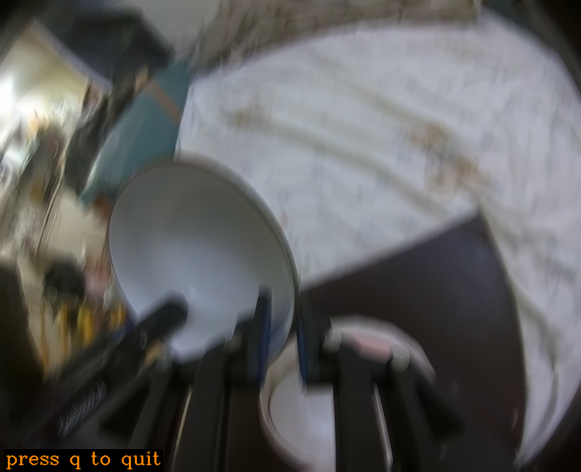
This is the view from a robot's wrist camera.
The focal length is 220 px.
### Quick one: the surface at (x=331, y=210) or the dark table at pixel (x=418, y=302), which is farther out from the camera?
the surface at (x=331, y=210)

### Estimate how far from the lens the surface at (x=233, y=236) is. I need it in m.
0.117 m

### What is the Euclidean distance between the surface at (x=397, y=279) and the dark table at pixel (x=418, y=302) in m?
0.038 m

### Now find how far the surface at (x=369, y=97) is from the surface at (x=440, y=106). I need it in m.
0.130 m

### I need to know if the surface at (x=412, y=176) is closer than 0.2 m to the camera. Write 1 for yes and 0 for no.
0

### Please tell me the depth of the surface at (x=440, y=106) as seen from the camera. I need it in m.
0.243 m

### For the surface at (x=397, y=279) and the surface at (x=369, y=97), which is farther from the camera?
the surface at (x=369, y=97)

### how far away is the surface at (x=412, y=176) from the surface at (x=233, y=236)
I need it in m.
0.268 m

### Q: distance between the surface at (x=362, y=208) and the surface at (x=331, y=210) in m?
0.045 m

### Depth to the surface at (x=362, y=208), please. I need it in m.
0.286 m

